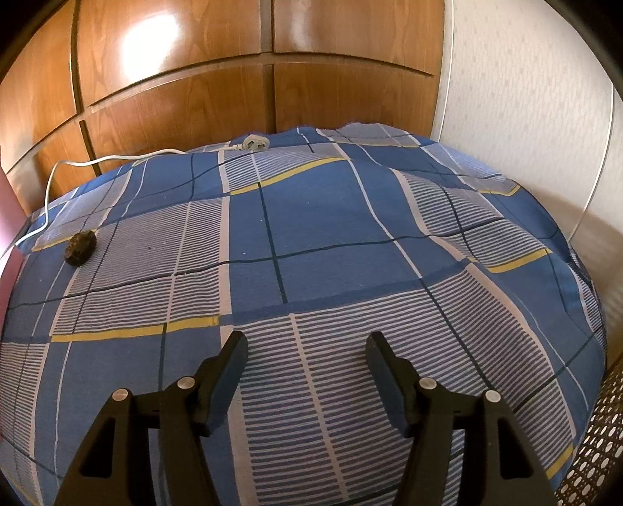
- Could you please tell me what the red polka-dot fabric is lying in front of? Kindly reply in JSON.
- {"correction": "The fabric is not red with polka dots; it is blue with a checked and striped pattern", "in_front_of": "brown wood-look panels and a pale wall"}
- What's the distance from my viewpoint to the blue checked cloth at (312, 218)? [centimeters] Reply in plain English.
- 20.4cm from the camera.
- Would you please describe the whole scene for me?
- A patterned cloth is spread over a broad surface, with a small dark brown lump and a thin white cord on its left side. Behind it are glossy brown panels and a pale textured wall, and the view is curved as if through a wide-angle lens. Two dark gripper jaws reach in from the bottom edge.
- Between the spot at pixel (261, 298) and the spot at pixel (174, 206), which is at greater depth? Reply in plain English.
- The spot at pixel (174, 206) is more distant.
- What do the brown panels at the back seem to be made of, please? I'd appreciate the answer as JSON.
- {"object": "brown panels at the back", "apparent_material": "wood or a wood-look laminate with a glossy finish"}
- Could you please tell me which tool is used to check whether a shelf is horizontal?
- A spirit level.
